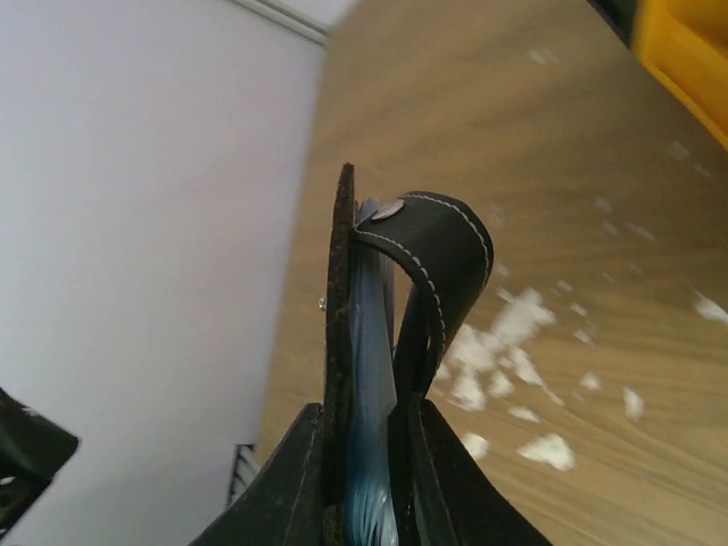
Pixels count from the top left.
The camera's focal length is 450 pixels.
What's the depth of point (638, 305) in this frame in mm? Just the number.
235
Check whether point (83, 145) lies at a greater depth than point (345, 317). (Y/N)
Y
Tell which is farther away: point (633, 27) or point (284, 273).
point (284, 273)
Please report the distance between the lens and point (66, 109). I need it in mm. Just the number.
605
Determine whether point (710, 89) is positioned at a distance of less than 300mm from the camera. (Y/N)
Y
